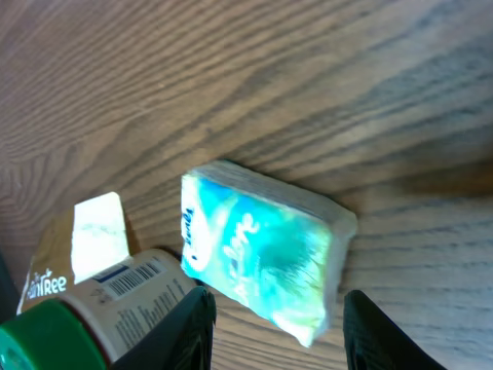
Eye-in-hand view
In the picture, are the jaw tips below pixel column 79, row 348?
Nope
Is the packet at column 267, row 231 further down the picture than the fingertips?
Nope
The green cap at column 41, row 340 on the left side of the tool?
Yep
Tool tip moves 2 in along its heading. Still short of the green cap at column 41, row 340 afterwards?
Nope
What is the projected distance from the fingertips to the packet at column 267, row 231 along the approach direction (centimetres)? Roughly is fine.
3 cm
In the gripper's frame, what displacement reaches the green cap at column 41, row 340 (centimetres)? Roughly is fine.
Left: 10 cm; down: 5 cm; forward: 3 cm
